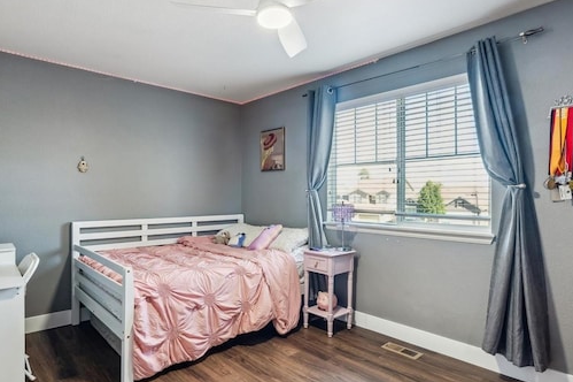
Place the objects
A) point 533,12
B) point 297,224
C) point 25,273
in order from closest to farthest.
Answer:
point 25,273 < point 533,12 < point 297,224

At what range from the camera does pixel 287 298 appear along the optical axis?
3.25 m

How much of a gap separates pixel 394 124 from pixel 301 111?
1.15m

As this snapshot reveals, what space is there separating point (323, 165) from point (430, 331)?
1818mm

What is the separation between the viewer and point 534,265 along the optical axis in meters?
2.46

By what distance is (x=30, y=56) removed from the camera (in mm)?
3189

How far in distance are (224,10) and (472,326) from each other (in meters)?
2.81

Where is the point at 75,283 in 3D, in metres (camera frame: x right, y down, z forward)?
(-2.05, 0.90, 3.31)

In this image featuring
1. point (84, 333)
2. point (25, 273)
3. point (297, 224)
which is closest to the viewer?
point (25, 273)

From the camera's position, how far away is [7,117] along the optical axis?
3.09 metres

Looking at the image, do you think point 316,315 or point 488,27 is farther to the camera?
point 316,315

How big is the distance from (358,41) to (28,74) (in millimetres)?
2967

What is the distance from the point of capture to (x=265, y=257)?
3281 mm

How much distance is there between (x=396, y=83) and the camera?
10.8ft

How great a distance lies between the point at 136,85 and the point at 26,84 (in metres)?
1.02

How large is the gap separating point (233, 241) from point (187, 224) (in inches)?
31.1

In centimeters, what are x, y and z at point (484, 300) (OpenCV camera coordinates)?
(147, 83, 272)

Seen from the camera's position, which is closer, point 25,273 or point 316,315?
point 25,273

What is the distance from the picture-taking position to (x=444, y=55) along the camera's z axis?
2.98 metres

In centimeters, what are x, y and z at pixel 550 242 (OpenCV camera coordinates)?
(175, 35, 245)

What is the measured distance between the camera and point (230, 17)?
100 inches

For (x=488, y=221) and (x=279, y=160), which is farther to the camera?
(x=279, y=160)

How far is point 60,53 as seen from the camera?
10.3ft
